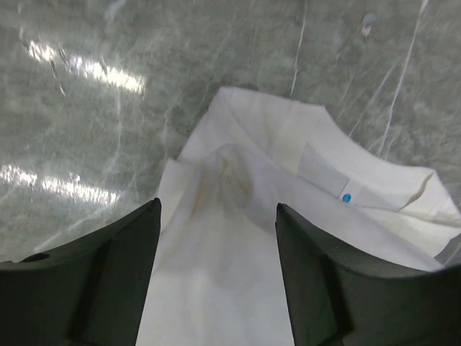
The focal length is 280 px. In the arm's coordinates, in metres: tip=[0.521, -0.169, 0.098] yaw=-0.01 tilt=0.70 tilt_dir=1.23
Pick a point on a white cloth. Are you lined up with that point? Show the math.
White cloth: pixel (261, 151)
Going straight down, the gripper lands at: (197, 176)
Gap right in the image ≈ 0.053 m
Gap up in the image ≈ 0.019 m
Image right, in the arm's axes = (cos(yaw), sin(yaw)) = (cos(-0.01), sin(-0.01)) = (1.000, -0.010)
Image up, in the arm's axes = (-sin(yaw), cos(yaw)) = (0.010, 1.000)
Move = gap right × image right + gap up × image up = 0.053 × (1.000, -0.010) + 0.019 × (0.010, 1.000) = (0.053, 0.018) m
New position = tip + move = (0.521, -0.169) + (0.053, 0.018) = (0.574, -0.151) m
Distance to move = √(0.053² + 0.018²) = 0.056 m
Lined up (within 0.02 m)? 0.056 ≥ 0.02, so no
